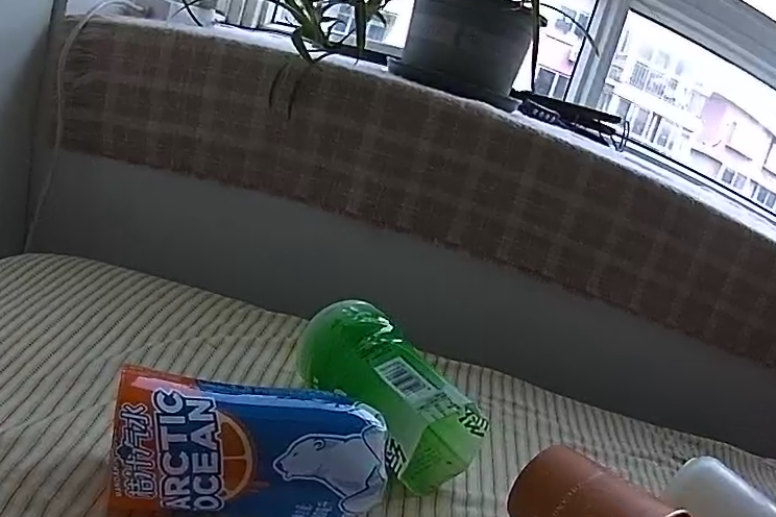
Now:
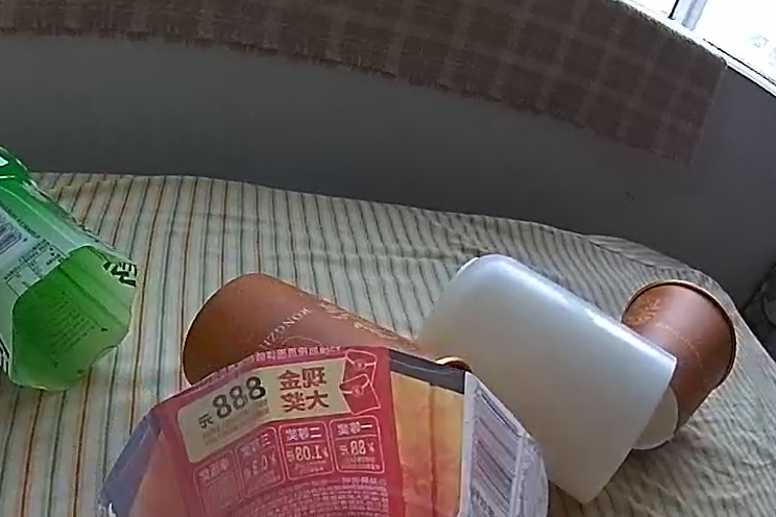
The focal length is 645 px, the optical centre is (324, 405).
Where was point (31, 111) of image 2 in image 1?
[357, 284]
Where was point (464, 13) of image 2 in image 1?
[692, 266]
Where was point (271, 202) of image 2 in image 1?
[544, 400]
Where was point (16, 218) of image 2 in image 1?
[418, 372]
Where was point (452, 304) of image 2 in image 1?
[675, 489]
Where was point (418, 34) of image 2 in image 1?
[657, 280]
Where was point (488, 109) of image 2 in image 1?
[700, 347]
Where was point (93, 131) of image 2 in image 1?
[401, 313]
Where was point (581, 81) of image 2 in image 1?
[772, 329]
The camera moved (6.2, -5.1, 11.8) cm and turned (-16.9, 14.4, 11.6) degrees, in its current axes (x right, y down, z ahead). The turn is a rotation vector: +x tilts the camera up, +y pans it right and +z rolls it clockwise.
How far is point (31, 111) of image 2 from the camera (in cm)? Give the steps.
Match in image 1: (357, 284)
Lens distortion: too large to triangulate
Depth by eye ≈ 39.4 cm
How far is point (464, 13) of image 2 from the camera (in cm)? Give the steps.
Match in image 1: (692, 266)
Lens distortion: too large to triangulate
Depth by eye ≈ 41.5 cm
